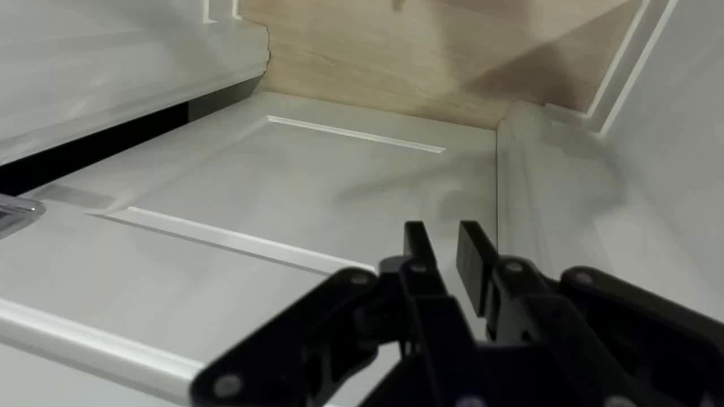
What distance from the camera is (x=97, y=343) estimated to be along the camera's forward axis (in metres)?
0.417

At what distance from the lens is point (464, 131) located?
1.192 meters

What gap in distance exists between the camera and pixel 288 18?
4.079ft

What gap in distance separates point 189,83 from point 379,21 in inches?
21.55

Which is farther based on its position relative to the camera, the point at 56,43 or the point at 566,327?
the point at 56,43

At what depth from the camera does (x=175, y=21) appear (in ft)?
3.517

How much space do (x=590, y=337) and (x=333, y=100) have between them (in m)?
1.290

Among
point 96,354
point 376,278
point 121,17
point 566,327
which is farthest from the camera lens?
point 121,17

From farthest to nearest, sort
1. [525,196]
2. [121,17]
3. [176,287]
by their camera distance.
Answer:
[121,17], [525,196], [176,287]

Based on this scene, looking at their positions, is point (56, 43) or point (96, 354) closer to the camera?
point (96, 354)

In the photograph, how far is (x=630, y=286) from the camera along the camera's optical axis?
4.52 inches

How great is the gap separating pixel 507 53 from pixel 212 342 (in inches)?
41.20

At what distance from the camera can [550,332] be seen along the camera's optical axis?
92 millimetres

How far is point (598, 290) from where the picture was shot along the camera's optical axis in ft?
0.375

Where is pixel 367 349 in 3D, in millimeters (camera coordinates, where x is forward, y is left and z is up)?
(123, -1, -43)

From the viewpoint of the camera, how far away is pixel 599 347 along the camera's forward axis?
0.284ft

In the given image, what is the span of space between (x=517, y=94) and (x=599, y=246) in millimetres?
760

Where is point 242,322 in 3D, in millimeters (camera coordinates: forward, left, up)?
(469, 138, -133)

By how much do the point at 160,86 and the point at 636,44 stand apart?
44.39 inches

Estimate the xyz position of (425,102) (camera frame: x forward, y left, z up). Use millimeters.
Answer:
(1247, -182, 308)

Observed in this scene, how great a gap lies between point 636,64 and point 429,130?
0.520 meters

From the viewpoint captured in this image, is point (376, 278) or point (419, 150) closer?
point (376, 278)

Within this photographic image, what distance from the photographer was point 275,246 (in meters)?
0.607
